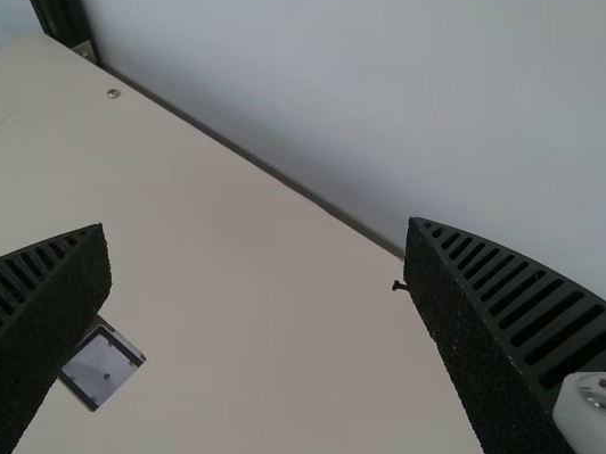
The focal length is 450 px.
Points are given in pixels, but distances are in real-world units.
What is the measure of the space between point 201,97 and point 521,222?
349 millimetres

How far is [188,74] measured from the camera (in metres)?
0.487

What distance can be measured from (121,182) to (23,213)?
8.9 centimetres

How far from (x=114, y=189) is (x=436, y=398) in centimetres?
33.0

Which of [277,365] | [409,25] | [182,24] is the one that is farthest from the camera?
[182,24]

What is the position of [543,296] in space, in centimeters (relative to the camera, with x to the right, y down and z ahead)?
(4.5, 1.3, 8.4)

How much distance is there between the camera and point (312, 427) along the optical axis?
1.014 feet

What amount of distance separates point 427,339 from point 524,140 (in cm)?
16.2

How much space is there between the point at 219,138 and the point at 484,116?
0.309 meters

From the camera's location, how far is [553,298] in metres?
0.081

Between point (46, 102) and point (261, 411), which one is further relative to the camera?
point (46, 102)

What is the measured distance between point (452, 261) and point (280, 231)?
0.306 meters

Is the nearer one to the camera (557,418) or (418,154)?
(557,418)

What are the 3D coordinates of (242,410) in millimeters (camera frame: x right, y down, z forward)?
(-43, 130, 312)

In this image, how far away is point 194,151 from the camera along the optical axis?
0.446 m

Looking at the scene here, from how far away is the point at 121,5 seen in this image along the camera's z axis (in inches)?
18.88

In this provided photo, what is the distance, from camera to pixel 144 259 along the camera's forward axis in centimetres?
37.4

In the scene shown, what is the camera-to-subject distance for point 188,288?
36.2 cm

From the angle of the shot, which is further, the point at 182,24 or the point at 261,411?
the point at 182,24

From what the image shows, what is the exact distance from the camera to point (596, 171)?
29.3cm

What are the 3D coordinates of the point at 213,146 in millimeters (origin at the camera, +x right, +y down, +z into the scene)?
(-91, -82, 454)

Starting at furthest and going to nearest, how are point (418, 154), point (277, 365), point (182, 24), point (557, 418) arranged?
point (182, 24)
point (418, 154)
point (277, 365)
point (557, 418)

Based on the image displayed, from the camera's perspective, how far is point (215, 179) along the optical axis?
42.9 centimetres
